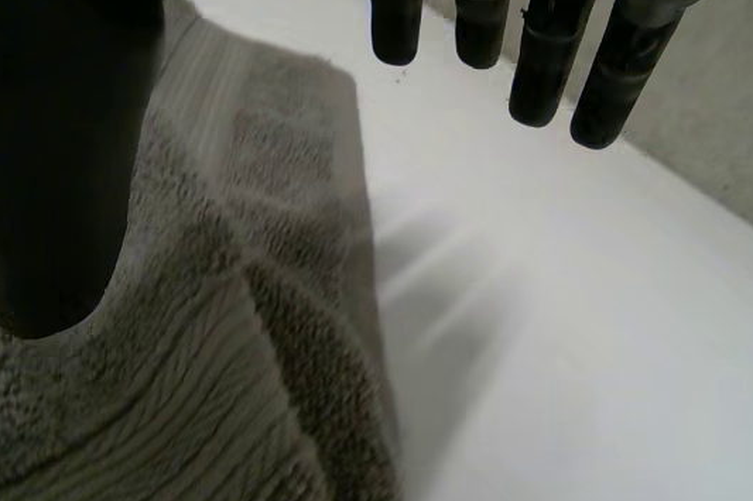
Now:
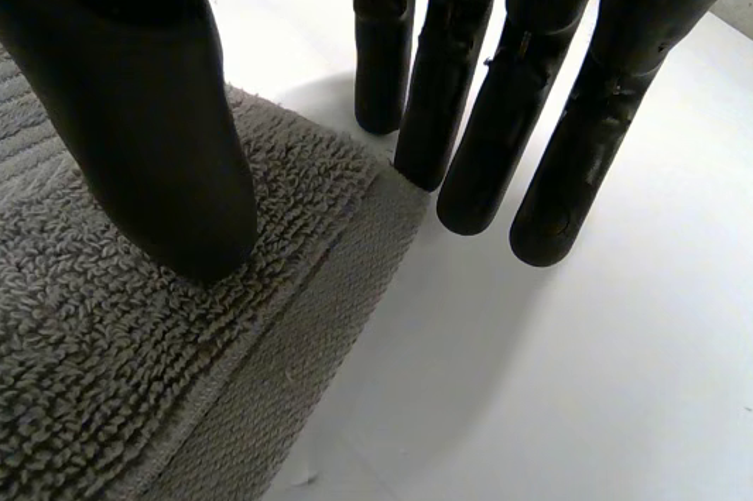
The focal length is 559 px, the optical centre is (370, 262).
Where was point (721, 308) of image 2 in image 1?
[614, 340]
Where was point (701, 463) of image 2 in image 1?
[608, 430]
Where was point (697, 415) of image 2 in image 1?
[603, 403]
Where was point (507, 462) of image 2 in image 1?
[501, 428]
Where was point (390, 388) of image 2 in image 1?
[432, 389]
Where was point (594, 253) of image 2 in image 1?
[533, 307]
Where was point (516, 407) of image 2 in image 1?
[501, 399]
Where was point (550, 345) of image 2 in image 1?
[514, 364]
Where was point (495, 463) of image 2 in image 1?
[494, 429]
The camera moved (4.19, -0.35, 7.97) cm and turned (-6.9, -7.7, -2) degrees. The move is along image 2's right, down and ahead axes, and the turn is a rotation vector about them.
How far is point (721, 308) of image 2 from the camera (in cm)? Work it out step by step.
Match in image 1: (614, 340)
Lens distortion: small
Without the rotation = (614, 340) rotated by (6.9, 7.7, 2) degrees = (704, 286)
Disparity in y = 286 - 308 = -22 px
Pixels from centre = 286 - 262 = 24 px
Depth = (focal length × move down - pixels from centre × move ahead) / disparity = (559 × (-0.35) - 24 × 7.97) / (-22) = (-195.65 - 191.28) / (-22) = -386.93 / (-22) = 17.6 cm
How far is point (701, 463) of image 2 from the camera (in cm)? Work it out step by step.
Match in image 1: (608, 430)
Lens distortion: small
Without the rotation = (608, 430) rotated by (6.9, 7.7, 2) degrees = (688, 377)
Disparity in y = 377 - 463 = -86 px
Pixels from centre = 377 - 262 = 115 px
Depth = (focal length × move down - pixels from centre × move ahead) / disparity = (559 × (-0.35) - 115 × 7.97) / (-86) = (-195.65 - 916.55) / (-86) = -1112.2 / (-86) = 12.9 cm
